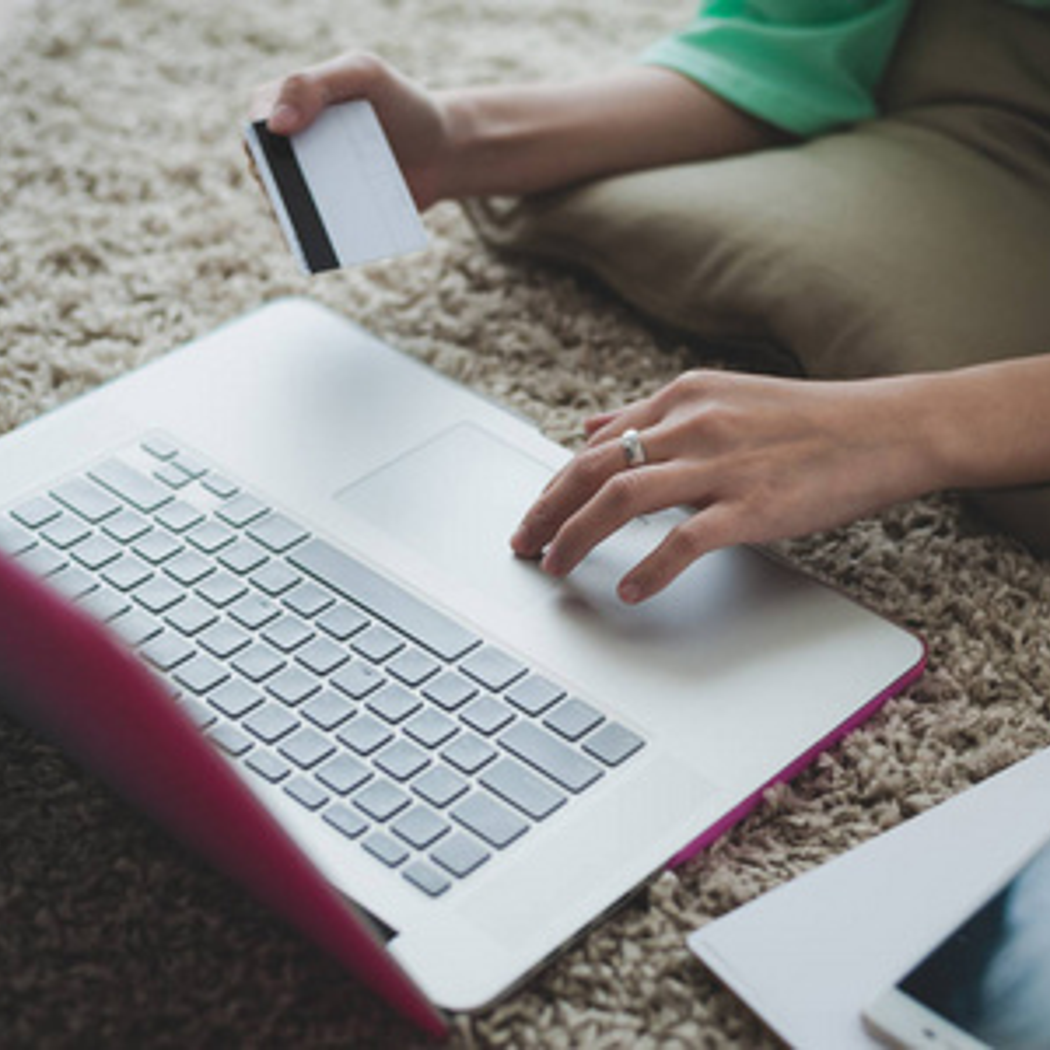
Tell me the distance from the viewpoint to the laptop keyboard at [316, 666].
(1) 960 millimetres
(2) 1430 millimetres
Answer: (1)
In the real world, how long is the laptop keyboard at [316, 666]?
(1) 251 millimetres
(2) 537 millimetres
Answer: (1)
